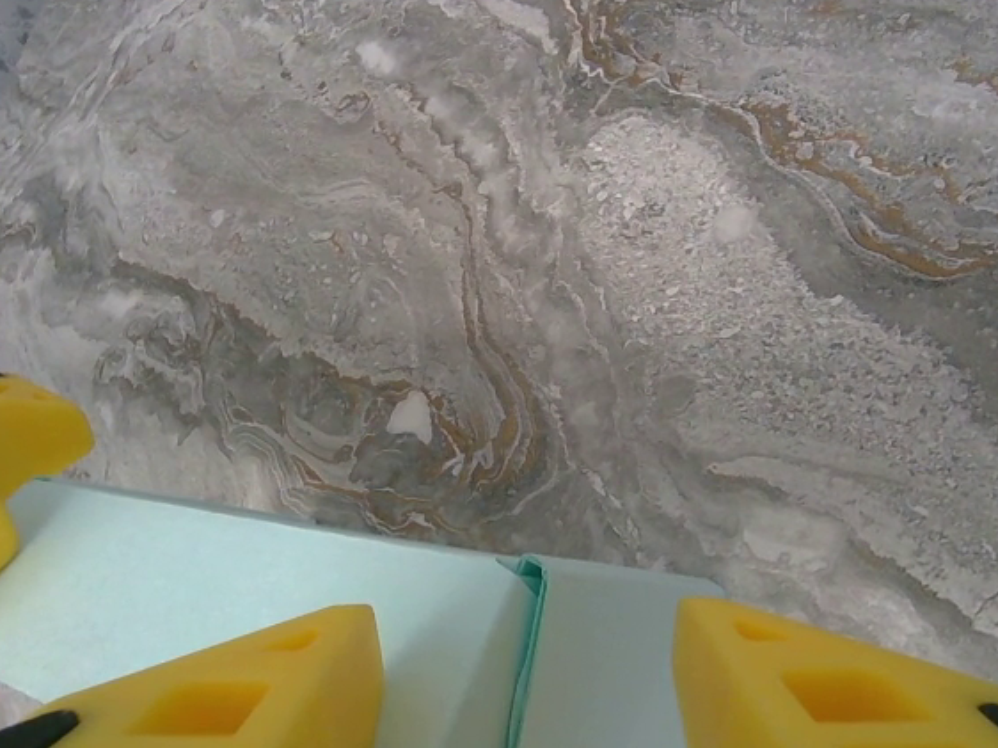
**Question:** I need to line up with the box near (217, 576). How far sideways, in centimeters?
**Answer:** 5.4 to the left

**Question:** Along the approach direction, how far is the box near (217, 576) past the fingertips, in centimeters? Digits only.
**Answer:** 2.6

